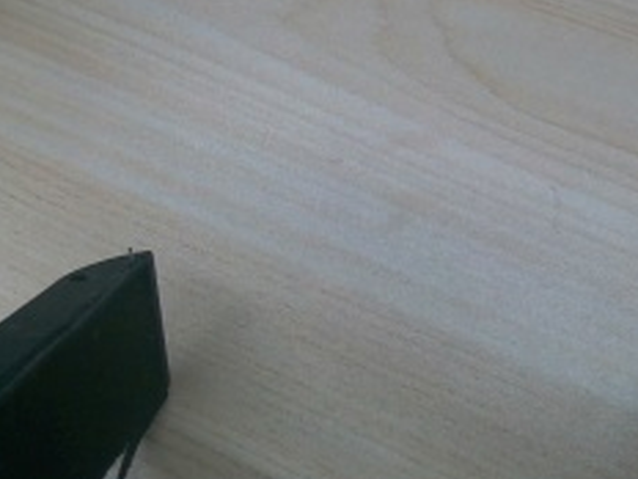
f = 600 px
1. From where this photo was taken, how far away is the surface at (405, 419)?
Its depth is about 0.093 m.
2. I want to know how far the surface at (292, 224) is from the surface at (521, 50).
Just about 0.062 m.
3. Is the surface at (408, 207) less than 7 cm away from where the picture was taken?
no
